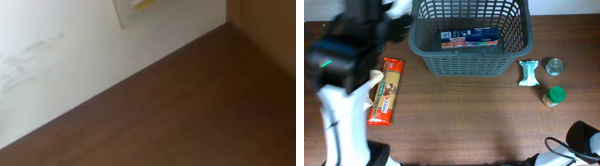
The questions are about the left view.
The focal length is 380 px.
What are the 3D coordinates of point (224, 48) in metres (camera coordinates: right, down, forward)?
(0.149, -0.067, 0.768)

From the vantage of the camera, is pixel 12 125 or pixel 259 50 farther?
pixel 259 50

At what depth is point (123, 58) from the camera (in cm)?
71.0

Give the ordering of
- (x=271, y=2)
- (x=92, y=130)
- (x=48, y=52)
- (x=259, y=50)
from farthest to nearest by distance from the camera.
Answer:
1. (x=259, y=50)
2. (x=92, y=130)
3. (x=271, y=2)
4. (x=48, y=52)

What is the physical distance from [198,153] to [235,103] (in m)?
0.120

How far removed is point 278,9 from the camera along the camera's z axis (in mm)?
645

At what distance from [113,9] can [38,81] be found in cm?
17.7

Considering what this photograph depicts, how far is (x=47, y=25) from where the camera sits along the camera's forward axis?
565 millimetres

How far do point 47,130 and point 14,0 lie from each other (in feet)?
0.963

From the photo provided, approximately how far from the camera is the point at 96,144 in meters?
0.679

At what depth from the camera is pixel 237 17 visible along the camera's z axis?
0.771 meters

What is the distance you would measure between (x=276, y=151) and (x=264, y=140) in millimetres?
27

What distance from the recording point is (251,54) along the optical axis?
74.8 cm

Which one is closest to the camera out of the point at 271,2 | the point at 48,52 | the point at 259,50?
the point at 48,52

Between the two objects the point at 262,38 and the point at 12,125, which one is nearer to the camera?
the point at 12,125

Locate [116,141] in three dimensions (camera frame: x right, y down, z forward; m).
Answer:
(-0.058, 0.106, 0.678)

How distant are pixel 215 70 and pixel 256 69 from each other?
0.239ft

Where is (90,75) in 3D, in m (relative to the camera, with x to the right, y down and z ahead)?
(-0.109, -0.014, 0.694)

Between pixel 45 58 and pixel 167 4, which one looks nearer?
pixel 45 58

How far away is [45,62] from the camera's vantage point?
61.4 cm

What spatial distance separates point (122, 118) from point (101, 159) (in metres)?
0.090

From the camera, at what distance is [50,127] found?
714 millimetres

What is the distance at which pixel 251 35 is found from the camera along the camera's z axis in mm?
759
